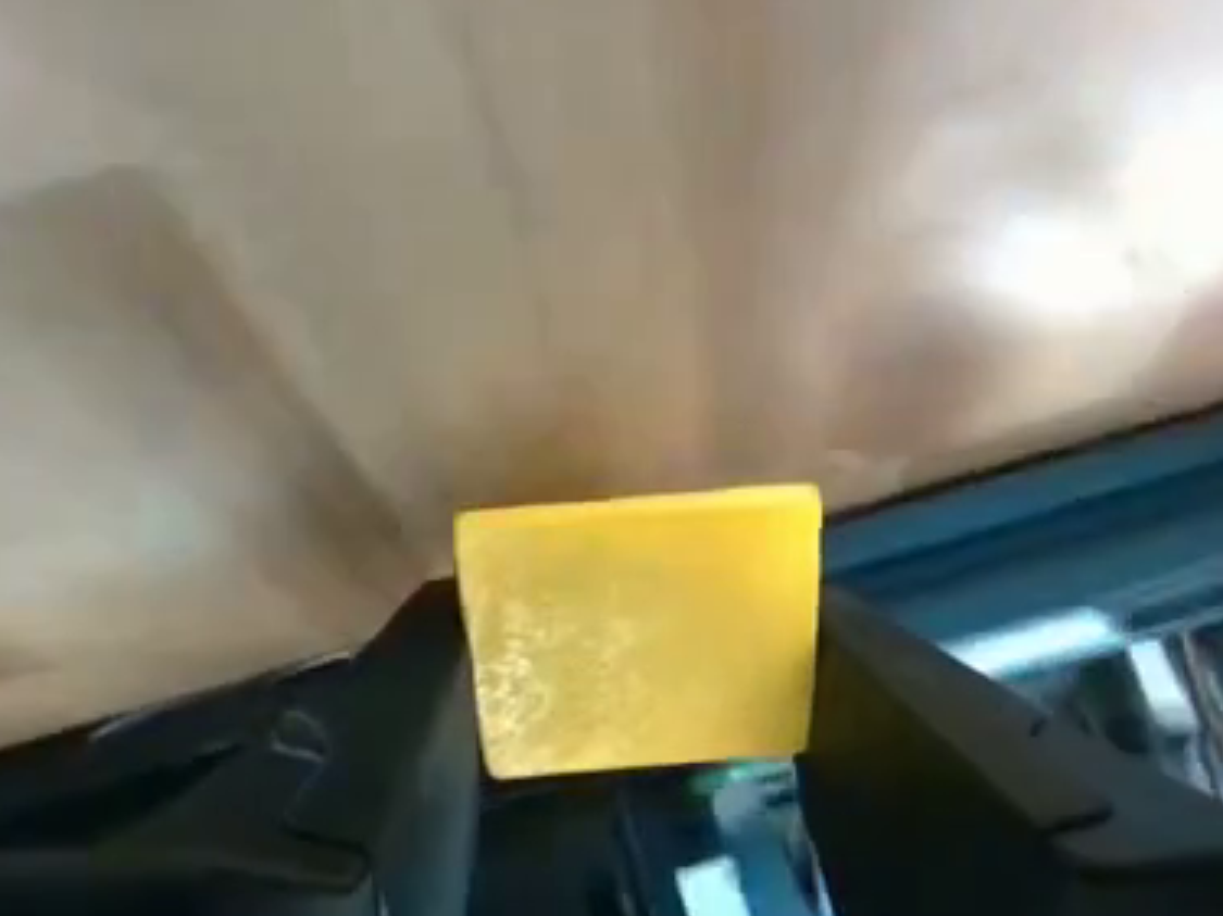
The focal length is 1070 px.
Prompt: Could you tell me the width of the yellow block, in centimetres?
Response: 3.1cm

